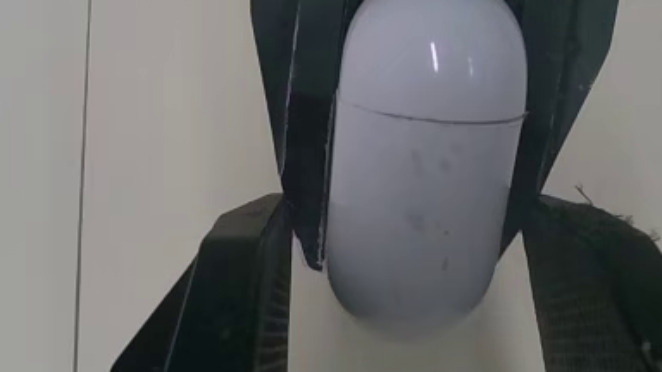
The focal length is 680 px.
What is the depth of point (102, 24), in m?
0.29
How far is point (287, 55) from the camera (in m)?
0.09
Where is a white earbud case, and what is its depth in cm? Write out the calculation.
Pixel: (426, 161)
Endpoints: (333, 135), (515, 164)
Size in pixels = √((515 − 333)² + (164 − 135)²) = 184 px
Physical size ≈ 2.3 cm
Distance from the camera = focal length × physical size ÷ size in pixels = 680 × 2.3 ÷ 184 = 8.5 cm
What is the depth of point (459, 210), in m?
0.08
